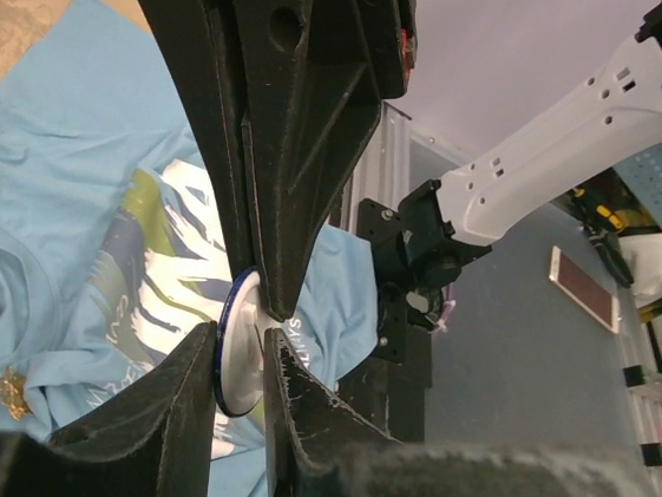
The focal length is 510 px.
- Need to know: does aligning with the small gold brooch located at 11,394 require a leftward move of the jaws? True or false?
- true
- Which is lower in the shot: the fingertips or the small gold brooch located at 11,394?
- the small gold brooch located at 11,394
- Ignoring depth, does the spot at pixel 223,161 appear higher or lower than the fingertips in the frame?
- higher
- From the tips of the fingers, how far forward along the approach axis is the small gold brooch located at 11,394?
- 0.08 m
